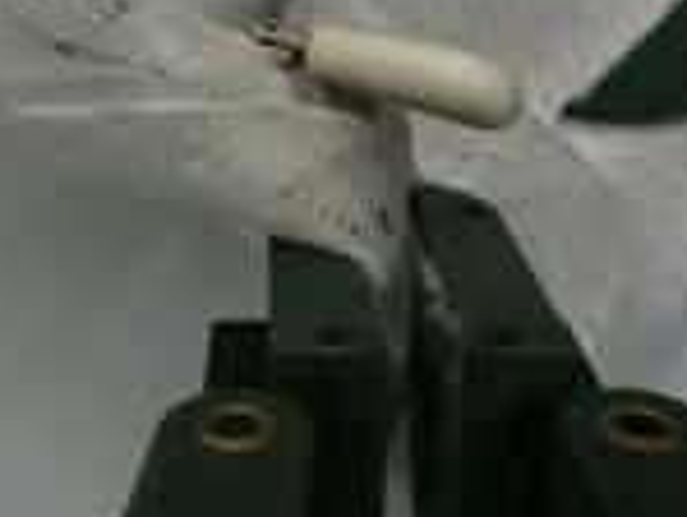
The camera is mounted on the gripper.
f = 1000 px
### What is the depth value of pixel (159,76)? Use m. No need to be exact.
Approx. 0.09 meters.

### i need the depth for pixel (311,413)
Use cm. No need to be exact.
Approx. 8 centimeters.

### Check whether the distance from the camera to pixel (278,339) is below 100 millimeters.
Yes.

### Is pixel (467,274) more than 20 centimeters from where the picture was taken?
No.

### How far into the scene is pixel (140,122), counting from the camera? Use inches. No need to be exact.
Approx. 4 inches.

